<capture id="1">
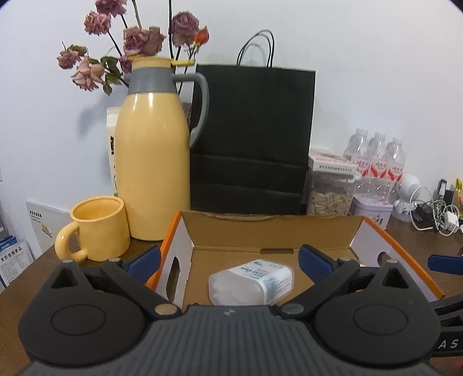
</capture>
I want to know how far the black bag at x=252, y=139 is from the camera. 16.8 in
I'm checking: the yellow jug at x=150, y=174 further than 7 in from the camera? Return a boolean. true
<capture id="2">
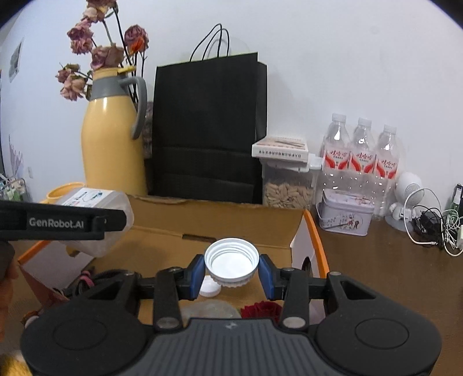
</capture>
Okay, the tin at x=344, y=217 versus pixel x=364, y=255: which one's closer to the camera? pixel x=364, y=255
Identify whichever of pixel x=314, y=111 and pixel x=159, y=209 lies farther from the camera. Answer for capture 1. pixel x=314, y=111
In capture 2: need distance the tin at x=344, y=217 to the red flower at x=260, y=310 10.5 in
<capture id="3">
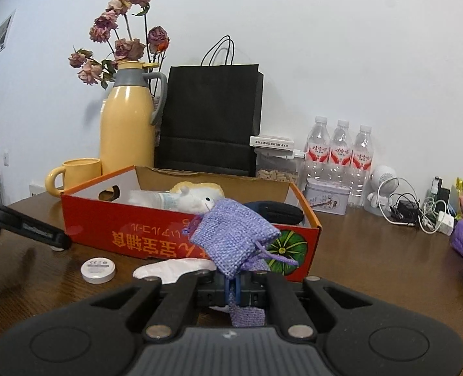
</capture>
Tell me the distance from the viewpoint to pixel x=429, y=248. 14.1 in
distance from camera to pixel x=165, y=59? 26.6 in
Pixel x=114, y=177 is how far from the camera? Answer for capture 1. 16.4 in
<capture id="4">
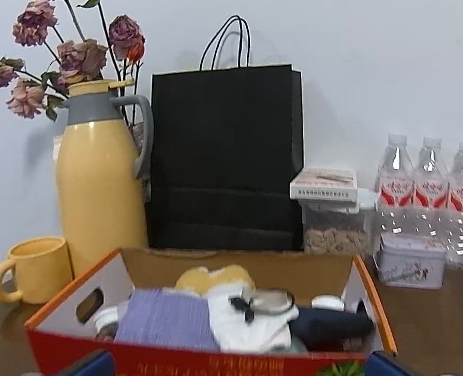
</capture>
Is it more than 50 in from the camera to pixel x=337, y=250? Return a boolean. false
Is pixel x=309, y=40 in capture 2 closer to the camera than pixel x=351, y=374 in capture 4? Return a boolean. false
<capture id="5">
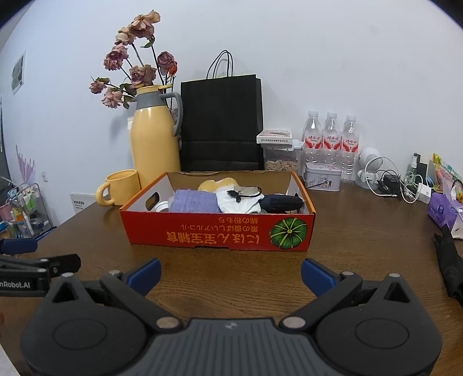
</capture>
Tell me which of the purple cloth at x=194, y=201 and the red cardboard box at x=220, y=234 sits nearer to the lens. the red cardboard box
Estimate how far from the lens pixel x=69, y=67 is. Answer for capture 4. 22.3 in
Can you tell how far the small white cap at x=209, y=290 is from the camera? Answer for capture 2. 9.2 in
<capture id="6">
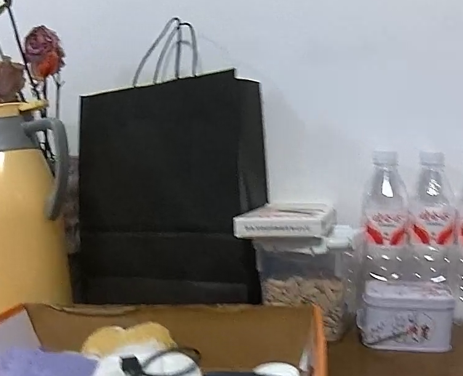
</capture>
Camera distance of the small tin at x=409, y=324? 18.0 in
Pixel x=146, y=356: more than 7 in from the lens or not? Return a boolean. true
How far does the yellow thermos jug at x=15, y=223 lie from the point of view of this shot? 19.8 in
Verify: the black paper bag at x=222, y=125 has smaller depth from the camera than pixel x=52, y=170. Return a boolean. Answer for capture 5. true
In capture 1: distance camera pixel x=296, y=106 15.2 in
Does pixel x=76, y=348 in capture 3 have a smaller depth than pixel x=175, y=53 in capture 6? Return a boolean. true
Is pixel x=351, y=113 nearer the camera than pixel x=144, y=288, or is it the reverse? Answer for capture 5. pixel x=144, y=288
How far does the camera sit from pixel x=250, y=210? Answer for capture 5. 13.1 in
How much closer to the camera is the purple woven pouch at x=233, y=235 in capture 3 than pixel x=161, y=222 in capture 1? 8.8 in
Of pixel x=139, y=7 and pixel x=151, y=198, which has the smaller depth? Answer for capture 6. pixel x=151, y=198
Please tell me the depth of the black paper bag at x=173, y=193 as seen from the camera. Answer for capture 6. 22.7 in
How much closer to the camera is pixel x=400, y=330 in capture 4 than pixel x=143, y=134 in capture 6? 7.5 in
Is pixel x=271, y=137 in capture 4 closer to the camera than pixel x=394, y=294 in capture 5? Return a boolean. false
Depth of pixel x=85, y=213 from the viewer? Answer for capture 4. 21.1 in
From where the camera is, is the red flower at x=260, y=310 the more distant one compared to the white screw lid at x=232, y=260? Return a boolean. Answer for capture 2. true
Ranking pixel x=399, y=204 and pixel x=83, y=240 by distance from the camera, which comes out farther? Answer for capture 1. pixel x=399, y=204
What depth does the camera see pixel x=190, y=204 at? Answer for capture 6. 22.3 in
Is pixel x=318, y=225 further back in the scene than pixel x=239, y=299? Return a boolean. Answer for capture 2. true
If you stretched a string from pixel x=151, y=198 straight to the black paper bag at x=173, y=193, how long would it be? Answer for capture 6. 1.3 in
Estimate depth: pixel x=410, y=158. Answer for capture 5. 21.9 in
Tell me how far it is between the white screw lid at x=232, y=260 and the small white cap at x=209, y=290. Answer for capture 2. 4.3 in
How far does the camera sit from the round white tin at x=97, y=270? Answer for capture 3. 8.6 in
